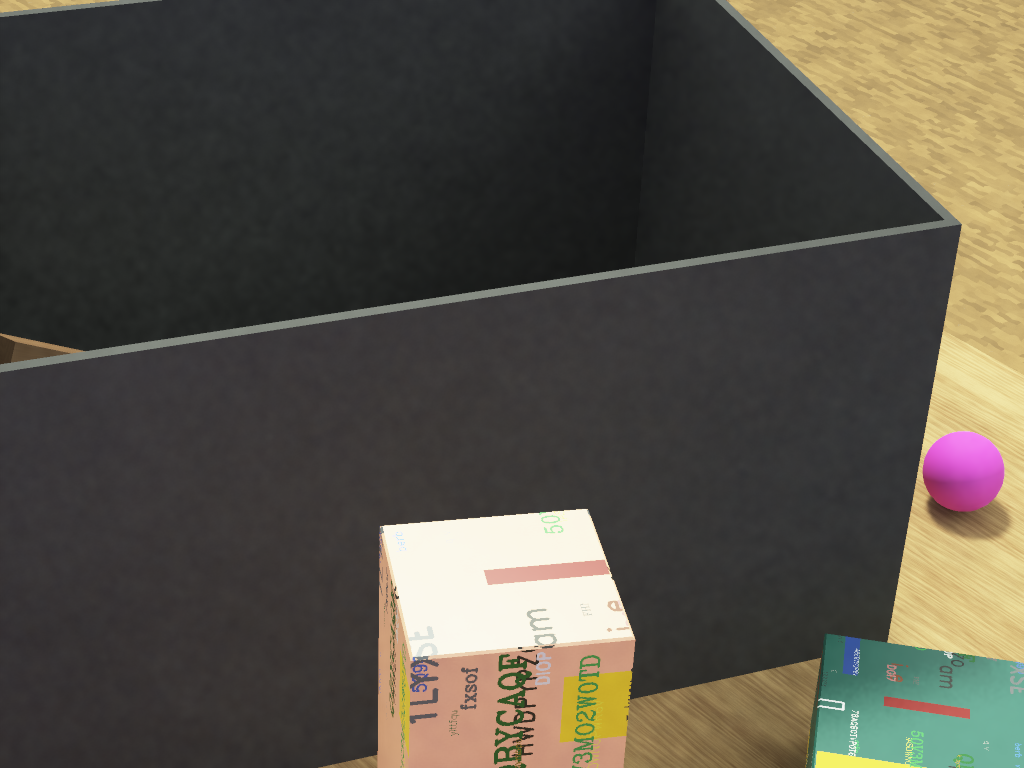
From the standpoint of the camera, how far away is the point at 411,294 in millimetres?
1161

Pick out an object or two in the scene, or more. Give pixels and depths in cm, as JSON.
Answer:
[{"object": "ball", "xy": [963, 471], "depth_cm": 105.6}]

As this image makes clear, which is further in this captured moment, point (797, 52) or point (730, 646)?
point (797, 52)

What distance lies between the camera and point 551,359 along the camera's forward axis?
0.837m

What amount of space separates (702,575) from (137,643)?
243mm

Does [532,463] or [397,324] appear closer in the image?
[397,324]

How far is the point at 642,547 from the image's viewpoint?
35.75 inches

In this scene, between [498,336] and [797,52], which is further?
[797,52]

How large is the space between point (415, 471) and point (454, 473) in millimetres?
17

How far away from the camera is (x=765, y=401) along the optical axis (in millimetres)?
887

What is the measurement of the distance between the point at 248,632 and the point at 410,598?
20.1 cm

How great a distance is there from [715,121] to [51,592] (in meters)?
0.427

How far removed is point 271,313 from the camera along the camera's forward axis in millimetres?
1137

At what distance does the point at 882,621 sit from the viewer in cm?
98.5

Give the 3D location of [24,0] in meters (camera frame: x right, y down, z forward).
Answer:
(-0.821, -0.646, 3.657)

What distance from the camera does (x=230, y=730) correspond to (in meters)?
0.884

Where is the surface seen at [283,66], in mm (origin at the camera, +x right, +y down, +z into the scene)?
(-112, -155, 1062)

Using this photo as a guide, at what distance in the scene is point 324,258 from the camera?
3.707ft
